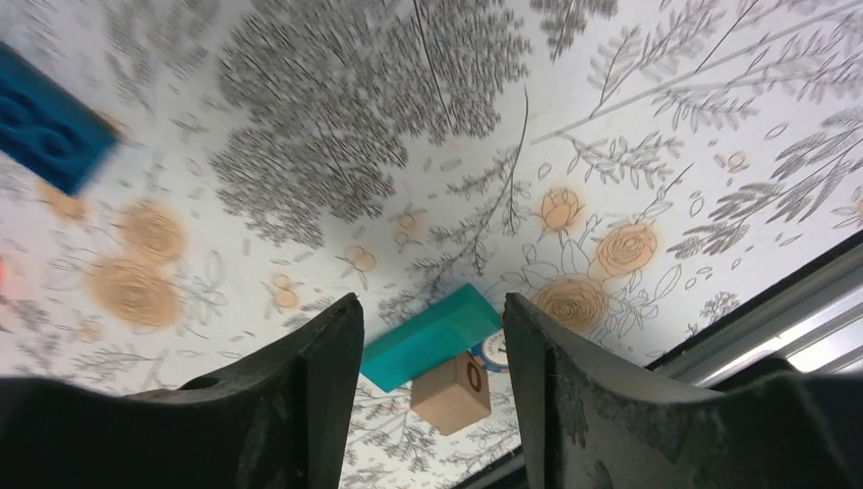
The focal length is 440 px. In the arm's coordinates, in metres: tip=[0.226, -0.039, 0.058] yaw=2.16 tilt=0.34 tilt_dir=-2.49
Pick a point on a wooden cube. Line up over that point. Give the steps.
Wooden cube: pixel (451, 397)
Spot straight below the gripper: (437, 225)
Offset right in the picture ≈ 0.008 m
Offset up in the picture ≈ -0.080 m
Picture right, in the arm's axes = (cos(yaw), sin(yaw)) = (cos(2.16), sin(2.16)) = (-0.556, 0.831)
Picture up, in the arm's axes = (-sin(yaw), cos(yaw)) = (-0.831, -0.556)
Move = offset right × picture right + offset up × picture up = 0.008 × (-0.556, 0.831) + (-0.080) × (-0.831, -0.556) = (0.062, 0.051) m
Target = tip + move = (0.226, -0.039) + (0.062, 0.051) = (0.288, 0.012) m
Distance to move = √(0.062² + 0.051²) = 0.080 m
Already lined up (within 0.02 m)? 0.080 ≥ 0.02, so no
